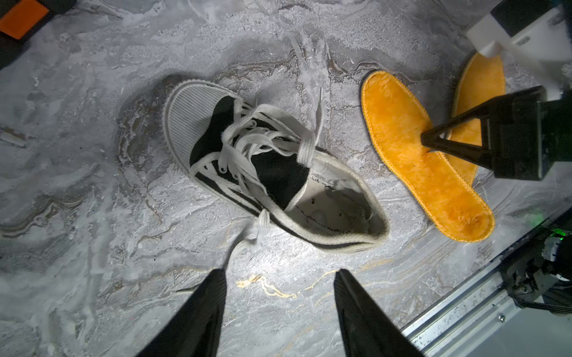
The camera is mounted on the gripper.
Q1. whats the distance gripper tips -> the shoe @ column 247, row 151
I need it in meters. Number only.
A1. 0.091

